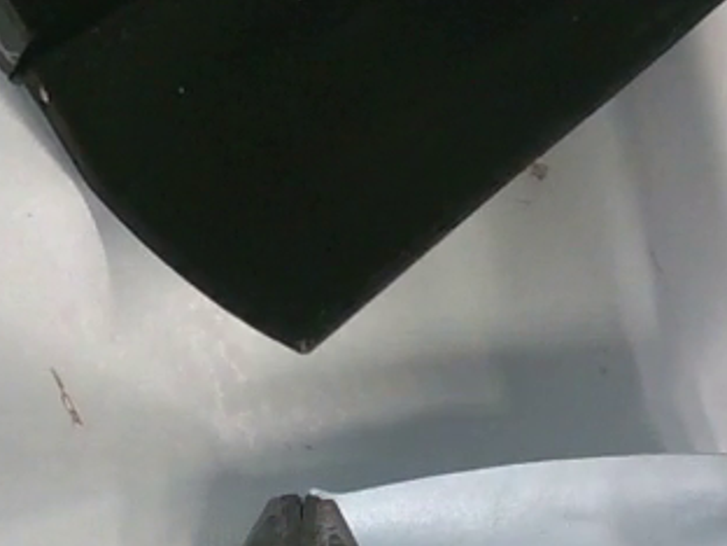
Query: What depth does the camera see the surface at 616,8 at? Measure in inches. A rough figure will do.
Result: 6
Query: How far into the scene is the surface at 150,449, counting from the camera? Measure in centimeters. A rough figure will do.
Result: 15
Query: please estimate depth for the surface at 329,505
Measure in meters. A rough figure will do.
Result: 0.13
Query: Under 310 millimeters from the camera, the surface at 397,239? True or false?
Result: true
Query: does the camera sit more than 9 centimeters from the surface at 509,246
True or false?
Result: true
